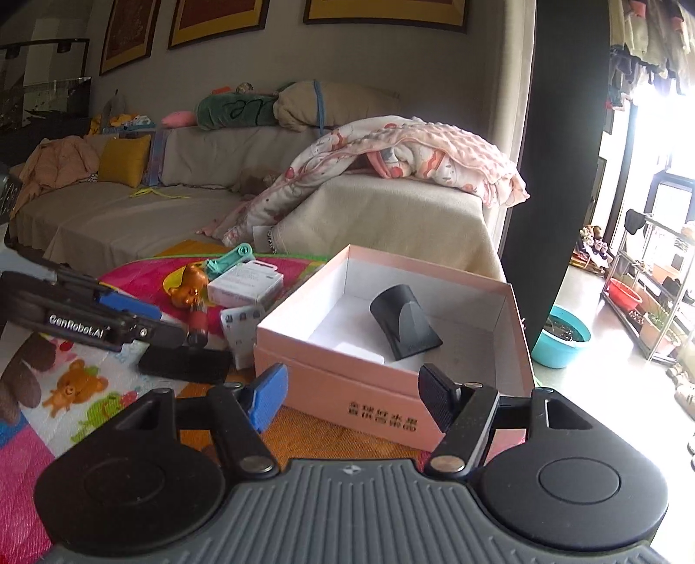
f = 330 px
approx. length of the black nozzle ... 73 millimeters
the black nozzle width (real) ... 45 millimeters
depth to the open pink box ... 196 millimeters
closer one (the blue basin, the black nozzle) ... The black nozzle
